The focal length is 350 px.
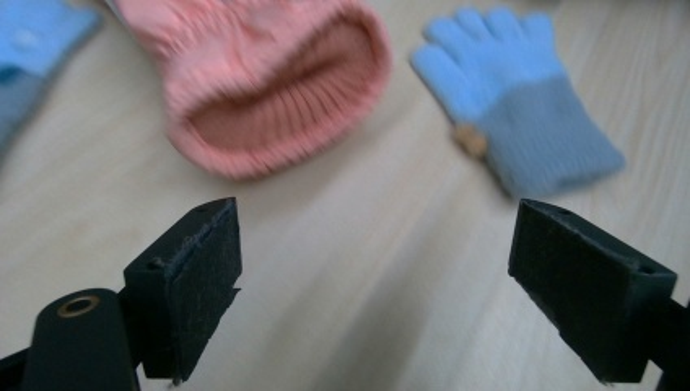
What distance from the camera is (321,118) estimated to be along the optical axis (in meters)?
0.163

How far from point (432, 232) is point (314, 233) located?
51 millimetres

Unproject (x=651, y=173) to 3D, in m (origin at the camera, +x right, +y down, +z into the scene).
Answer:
(0.156, -0.011, 0.178)

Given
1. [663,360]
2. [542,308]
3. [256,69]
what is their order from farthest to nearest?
[256,69] > [542,308] > [663,360]

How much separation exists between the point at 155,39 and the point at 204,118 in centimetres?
4.1

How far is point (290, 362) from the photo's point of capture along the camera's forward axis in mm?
125

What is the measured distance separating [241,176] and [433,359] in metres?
0.109

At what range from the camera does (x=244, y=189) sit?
15.6 centimetres

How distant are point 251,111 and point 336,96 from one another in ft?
0.133

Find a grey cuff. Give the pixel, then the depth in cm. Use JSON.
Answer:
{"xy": [510, 105], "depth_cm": 18.2}

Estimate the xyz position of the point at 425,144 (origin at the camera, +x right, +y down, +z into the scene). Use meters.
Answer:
(0.040, -0.026, 0.176)

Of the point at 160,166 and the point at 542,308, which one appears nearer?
the point at 542,308

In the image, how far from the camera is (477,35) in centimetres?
21.0

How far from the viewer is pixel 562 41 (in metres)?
0.224

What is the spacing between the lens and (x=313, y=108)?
0.159 meters

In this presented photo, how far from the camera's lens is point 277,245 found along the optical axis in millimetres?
146

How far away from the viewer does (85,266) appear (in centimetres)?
13.5
